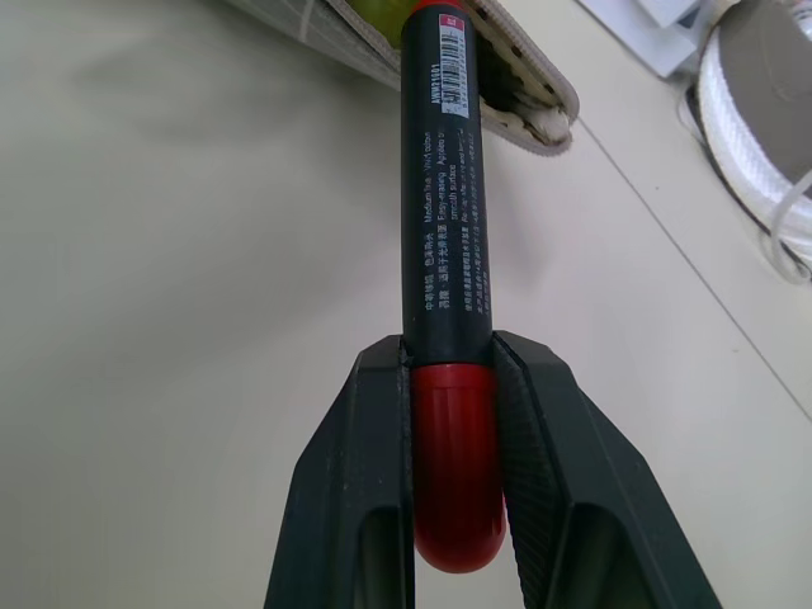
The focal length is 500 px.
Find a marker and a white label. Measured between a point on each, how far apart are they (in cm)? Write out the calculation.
Marker: at (444, 241), depth ≈ 9.2 cm
White label: at (452, 26), depth ≈ 10.6 cm
Difference across the image ≈ 4.8 cm
Depth difference = 10.6 - 9.2 = 1.4 cm
Straight-line distance = √(difference across the image² + depth difference²) = √(4.8² + 1.4²) = 5.0 cm
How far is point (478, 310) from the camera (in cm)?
9.1
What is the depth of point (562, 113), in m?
0.16
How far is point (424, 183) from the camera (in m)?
0.10
